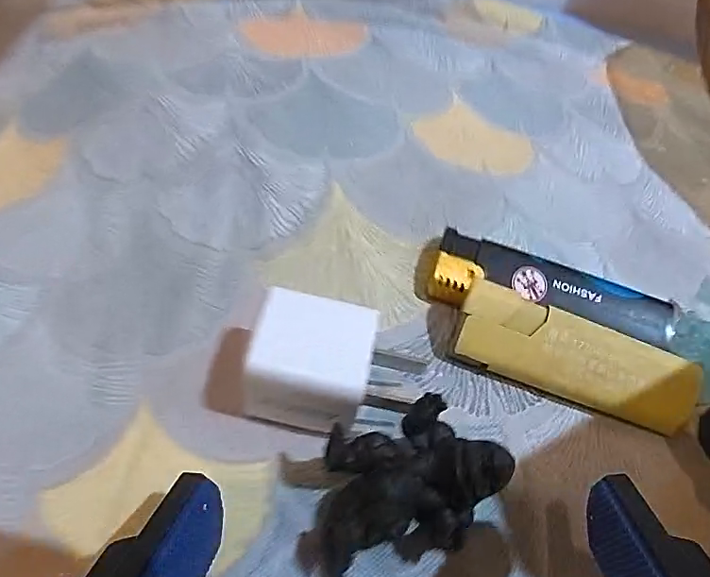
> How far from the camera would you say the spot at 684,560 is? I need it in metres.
Approximately 0.074 m.
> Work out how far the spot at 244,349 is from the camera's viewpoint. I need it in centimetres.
Approximately 15.4 cm.
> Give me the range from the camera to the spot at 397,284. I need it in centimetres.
Approximately 17.3 cm.
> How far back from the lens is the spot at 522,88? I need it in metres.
Approximately 0.263 m.
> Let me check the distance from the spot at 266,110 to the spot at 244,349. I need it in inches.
Approximately 3.8 in.
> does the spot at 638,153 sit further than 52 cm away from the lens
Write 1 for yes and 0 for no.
0
